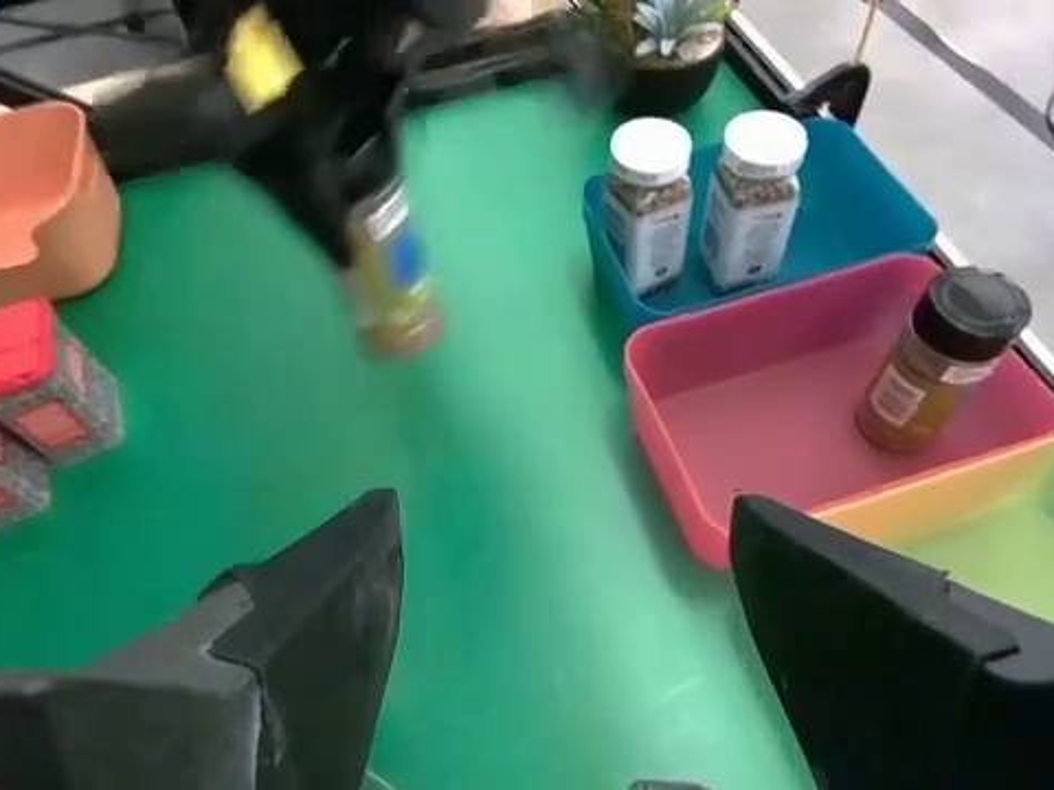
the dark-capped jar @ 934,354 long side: 112mm
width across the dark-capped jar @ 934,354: 41mm
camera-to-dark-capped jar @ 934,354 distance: 342mm
